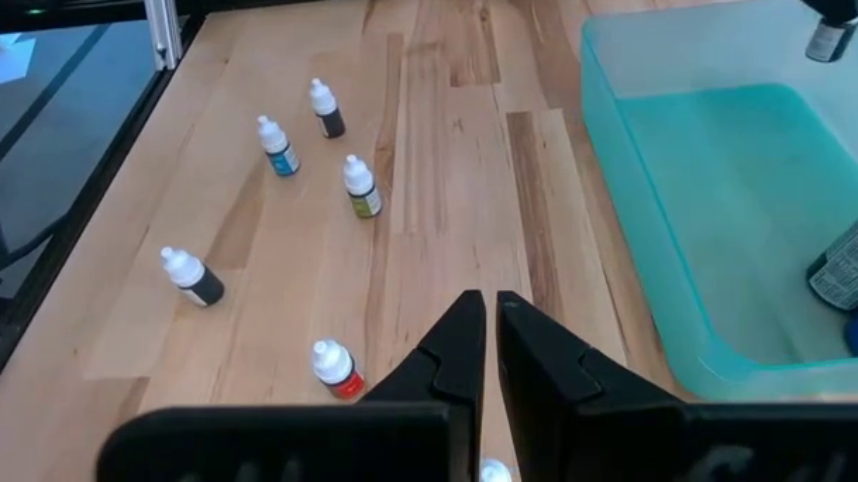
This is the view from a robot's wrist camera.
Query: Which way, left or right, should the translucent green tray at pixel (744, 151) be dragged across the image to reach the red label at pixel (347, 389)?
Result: left
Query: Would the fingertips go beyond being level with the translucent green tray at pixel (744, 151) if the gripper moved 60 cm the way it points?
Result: yes
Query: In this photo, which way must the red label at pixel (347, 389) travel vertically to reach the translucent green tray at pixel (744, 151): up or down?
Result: up
